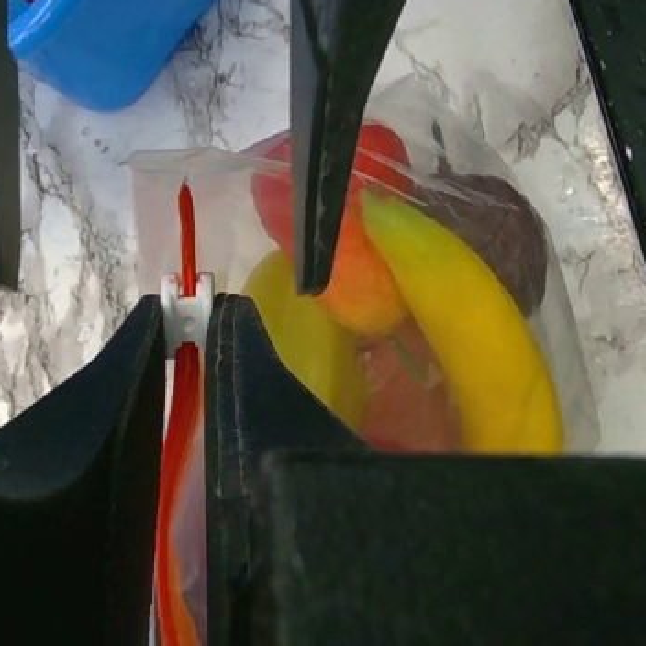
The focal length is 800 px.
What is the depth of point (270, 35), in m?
0.451
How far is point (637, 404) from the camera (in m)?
0.329
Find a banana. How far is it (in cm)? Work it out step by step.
Location: (465, 316)
Edges: (430, 341), (514, 303)
Apparent size = √((514 − 430)² + (341 − 303)²) = 92 px
Real size ≈ 3.1 cm
Distance from the camera = focal length × real size ÷ apparent size = 800 × 3.1 ÷ 92 = 27.0 cm
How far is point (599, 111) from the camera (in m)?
0.377
